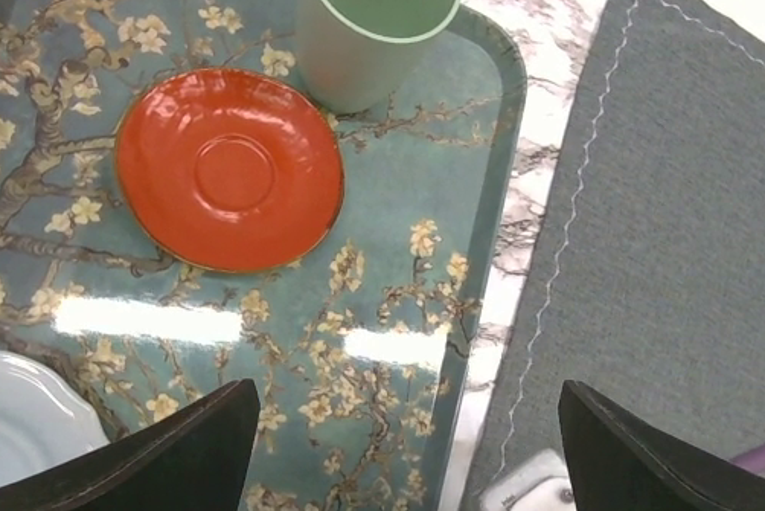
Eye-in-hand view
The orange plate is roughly 119 millimetres across.
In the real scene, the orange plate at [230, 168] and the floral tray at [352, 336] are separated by 118 millimetres, point to point.
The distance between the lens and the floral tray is 362 millimetres.
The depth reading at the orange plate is 333 millimetres.
